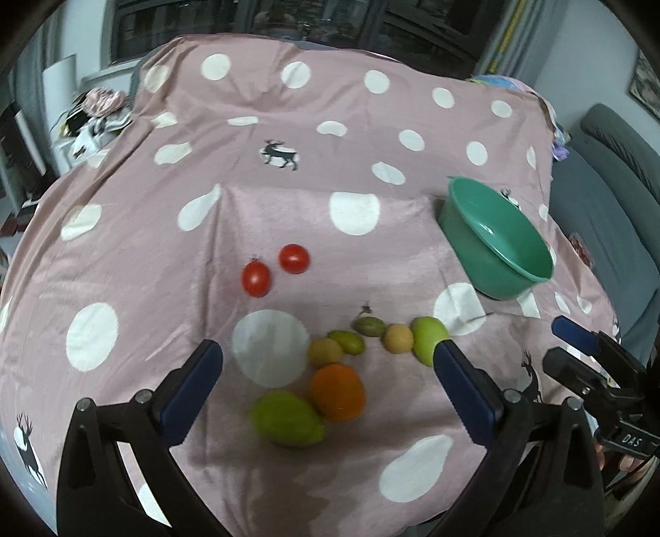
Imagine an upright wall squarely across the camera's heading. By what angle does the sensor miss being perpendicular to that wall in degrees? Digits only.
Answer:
40
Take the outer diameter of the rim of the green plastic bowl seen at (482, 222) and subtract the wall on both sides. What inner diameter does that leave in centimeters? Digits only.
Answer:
19.8
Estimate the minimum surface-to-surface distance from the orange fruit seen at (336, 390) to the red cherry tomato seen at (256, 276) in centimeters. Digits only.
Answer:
8.5
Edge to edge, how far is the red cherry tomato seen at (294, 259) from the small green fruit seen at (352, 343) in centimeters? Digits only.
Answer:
6.7
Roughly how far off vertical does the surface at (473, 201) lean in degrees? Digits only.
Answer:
13
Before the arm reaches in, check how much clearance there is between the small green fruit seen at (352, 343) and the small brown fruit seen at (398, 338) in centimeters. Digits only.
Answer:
2.1
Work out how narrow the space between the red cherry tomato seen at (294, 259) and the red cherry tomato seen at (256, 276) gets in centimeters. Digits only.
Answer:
2.2
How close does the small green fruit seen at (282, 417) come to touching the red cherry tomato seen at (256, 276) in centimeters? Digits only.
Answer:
8.9
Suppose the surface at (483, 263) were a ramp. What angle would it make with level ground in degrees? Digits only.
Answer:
79
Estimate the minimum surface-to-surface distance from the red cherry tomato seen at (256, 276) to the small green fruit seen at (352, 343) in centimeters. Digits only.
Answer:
6.5
